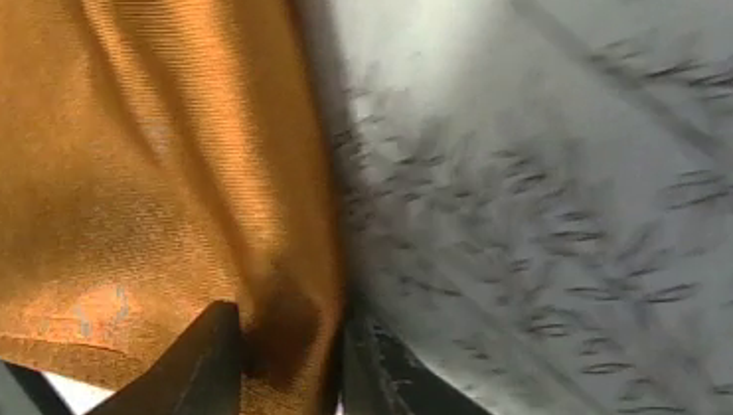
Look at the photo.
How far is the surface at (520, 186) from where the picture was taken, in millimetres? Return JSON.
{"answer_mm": 113}
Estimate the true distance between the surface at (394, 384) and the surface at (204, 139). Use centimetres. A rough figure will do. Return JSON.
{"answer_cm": 6}
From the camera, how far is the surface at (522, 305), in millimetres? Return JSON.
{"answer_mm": 122}
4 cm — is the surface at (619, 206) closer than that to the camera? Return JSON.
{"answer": false}
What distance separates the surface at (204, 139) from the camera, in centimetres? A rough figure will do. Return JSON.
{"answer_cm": 14}
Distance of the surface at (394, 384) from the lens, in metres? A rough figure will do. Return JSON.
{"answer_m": 0.10}
